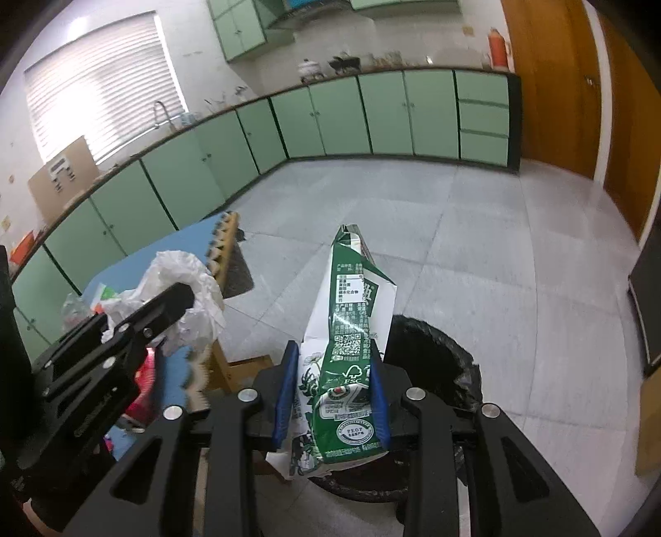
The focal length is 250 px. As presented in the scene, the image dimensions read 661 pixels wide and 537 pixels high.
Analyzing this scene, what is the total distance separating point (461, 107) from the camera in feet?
4.164

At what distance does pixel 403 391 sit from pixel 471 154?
1.997 m

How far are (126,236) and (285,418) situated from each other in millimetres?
1844

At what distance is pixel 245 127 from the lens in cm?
184.6

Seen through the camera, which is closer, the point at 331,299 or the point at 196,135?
the point at 331,299

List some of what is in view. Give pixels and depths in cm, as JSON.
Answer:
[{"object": "flattened green-and-white paper milk carton", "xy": [347, 343], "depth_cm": 11.4}]

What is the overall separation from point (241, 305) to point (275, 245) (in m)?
0.412

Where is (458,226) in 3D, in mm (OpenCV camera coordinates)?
(625, -276, 1107)

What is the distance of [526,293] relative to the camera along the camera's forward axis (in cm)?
75.0

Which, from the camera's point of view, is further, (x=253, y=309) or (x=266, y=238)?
(x=266, y=238)

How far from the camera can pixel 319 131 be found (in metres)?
2.008

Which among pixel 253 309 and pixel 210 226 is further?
pixel 253 309

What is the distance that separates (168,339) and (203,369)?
0.491 feet

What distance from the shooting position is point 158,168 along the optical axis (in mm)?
1336

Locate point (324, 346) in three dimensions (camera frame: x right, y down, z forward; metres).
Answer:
(-0.003, 0.029, 0.113)

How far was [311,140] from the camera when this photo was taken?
2.119 m

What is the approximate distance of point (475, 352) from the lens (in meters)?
0.669

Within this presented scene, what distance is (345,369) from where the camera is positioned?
10.3 centimetres
